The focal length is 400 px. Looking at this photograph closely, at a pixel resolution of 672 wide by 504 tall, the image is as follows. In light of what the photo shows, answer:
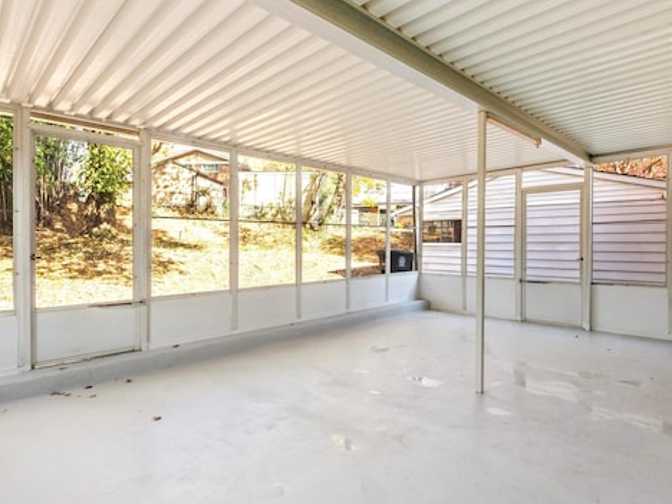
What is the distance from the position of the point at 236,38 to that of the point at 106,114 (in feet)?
7.89

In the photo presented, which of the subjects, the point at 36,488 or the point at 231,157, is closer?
the point at 36,488

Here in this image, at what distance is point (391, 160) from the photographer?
663 cm

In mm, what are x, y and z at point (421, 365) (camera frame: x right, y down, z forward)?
(988, 1296, 4593)

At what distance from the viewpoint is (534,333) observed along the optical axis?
239 inches

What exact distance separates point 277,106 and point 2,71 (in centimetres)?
226

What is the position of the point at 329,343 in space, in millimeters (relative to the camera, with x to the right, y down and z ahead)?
(-81, 1280, 5642)

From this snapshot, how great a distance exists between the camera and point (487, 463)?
98.4 inches

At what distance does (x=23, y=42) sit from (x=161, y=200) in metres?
2.32

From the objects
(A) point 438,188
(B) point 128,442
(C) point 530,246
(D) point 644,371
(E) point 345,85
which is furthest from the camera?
(A) point 438,188

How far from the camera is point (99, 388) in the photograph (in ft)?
13.1

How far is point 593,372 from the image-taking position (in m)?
4.21

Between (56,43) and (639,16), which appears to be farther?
(56,43)

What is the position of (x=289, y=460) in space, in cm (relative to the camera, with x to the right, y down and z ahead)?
(-29, 132, 258)

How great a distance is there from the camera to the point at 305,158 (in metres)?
6.50

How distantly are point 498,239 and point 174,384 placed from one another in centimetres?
585

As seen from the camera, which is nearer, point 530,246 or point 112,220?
point 112,220

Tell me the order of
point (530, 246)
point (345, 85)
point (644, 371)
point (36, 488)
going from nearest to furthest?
point (36, 488), point (345, 85), point (644, 371), point (530, 246)

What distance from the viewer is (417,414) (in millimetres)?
3248

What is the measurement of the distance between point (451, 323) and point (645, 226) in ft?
10.6

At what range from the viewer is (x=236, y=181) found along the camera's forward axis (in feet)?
18.6

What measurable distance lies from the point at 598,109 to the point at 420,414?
142 inches

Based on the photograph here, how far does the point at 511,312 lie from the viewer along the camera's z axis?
713 centimetres
